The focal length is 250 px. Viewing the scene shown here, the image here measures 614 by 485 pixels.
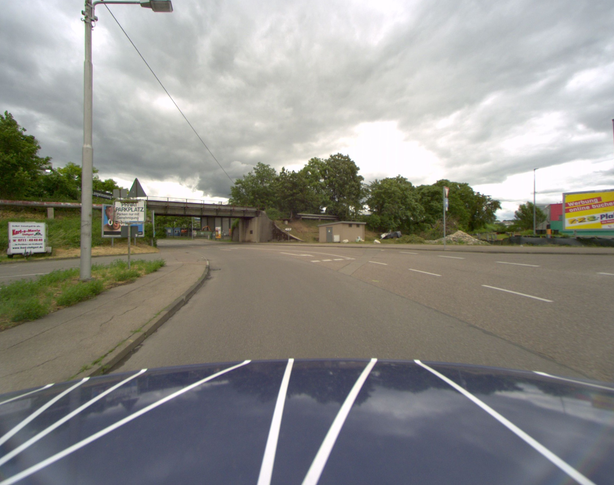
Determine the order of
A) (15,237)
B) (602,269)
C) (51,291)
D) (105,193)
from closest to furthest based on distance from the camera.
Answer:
(51,291)
(602,269)
(15,237)
(105,193)

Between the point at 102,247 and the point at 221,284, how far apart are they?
1835 centimetres

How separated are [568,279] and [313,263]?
8.93m

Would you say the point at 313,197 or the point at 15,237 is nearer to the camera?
the point at 15,237

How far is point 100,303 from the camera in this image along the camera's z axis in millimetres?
5589

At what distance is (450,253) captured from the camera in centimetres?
1627

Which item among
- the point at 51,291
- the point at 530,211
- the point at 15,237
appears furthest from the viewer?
the point at 530,211

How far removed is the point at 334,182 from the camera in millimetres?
53952

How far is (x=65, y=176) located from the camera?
1167 inches

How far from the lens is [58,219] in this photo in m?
21.4

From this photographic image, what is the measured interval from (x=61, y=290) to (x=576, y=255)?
72.2 feet

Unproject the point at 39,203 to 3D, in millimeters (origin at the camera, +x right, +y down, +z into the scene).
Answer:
(-24199, -3542, 20596)

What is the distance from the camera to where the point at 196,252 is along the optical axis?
23.2 meters

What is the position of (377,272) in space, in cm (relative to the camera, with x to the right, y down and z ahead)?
(270, 115, 978)

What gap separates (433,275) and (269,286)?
5.61m

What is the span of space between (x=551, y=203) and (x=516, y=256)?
157 feet

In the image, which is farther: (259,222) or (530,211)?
(530,211)

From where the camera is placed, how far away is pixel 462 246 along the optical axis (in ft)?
67.3

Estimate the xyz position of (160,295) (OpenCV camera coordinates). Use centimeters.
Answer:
(-398, 142, 644)

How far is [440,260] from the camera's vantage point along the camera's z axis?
12758 millimetres

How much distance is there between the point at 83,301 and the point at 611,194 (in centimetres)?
2943

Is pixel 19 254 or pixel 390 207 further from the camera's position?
pixel 390 207

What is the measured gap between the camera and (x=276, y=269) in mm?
11427
